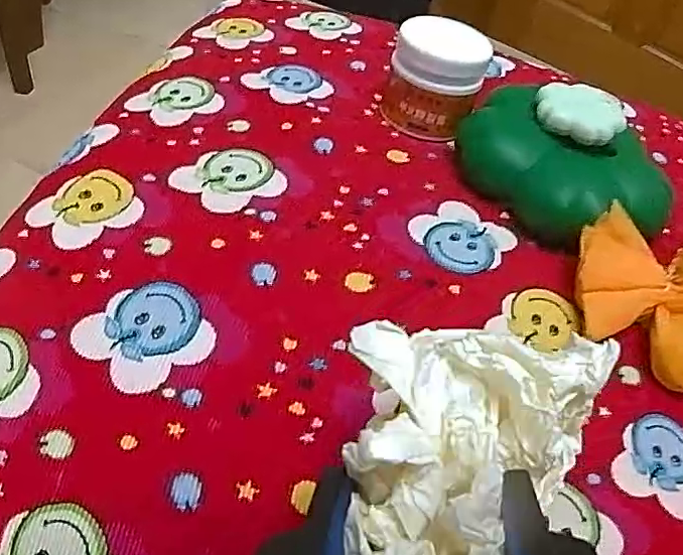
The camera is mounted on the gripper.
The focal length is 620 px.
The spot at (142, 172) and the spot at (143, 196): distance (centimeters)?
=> It comes to 1.4cm.
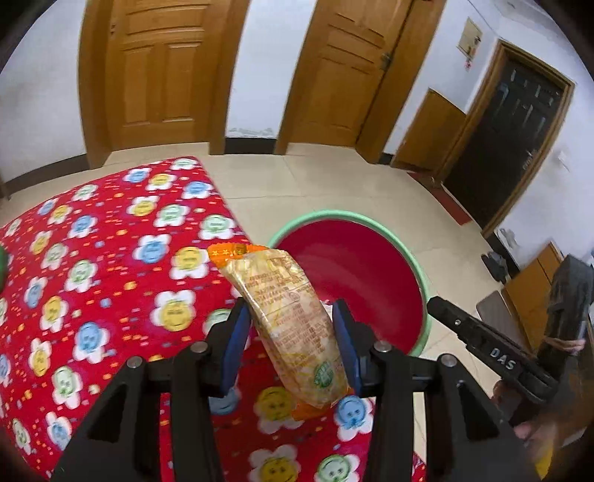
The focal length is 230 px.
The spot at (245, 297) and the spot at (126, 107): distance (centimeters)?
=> It comes to 168.5cm.
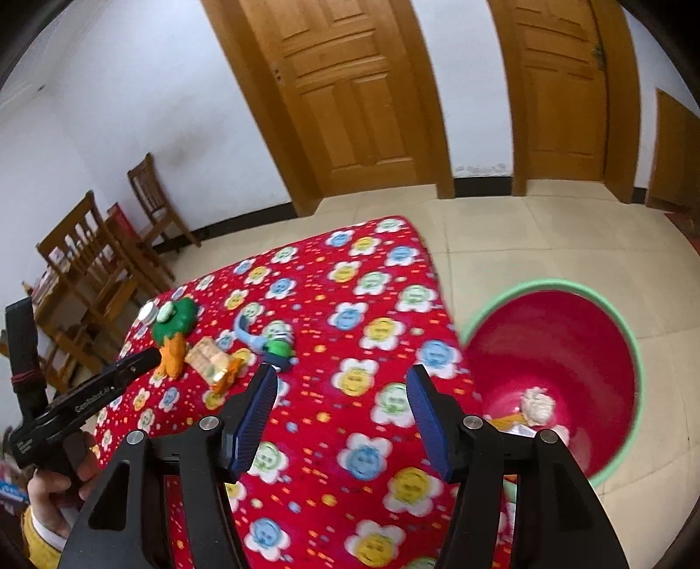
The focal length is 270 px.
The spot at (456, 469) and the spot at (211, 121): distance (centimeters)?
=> It comes to 182.6cm.
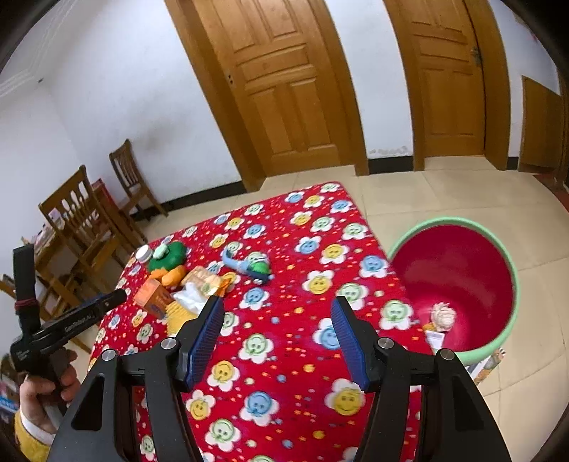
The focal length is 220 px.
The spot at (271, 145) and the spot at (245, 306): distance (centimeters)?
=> It comes to 164.1cm.
